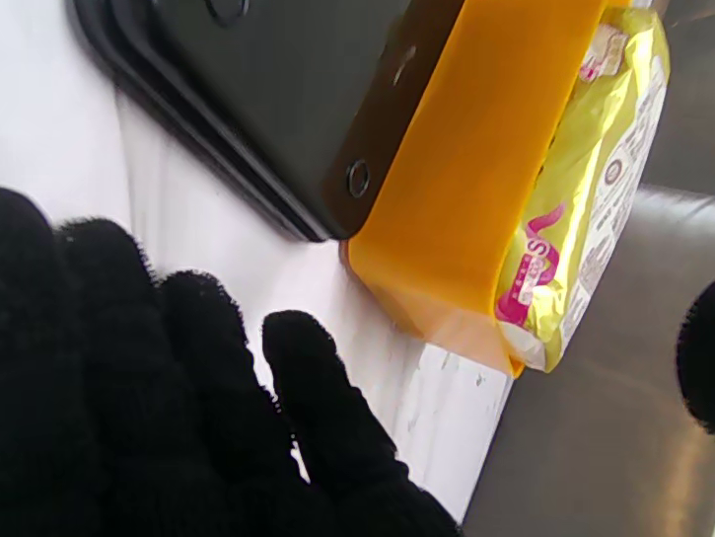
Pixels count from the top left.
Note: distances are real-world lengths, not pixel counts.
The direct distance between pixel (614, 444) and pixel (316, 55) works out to 460 millimetres.
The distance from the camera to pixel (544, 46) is 216 millimetres.
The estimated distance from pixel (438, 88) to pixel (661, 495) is 407 millimetres.
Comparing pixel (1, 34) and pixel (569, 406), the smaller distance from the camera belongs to pixel (1, 34).
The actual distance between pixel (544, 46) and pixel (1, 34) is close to 184 millimetres.
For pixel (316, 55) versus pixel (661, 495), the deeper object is pixel (661, 495).
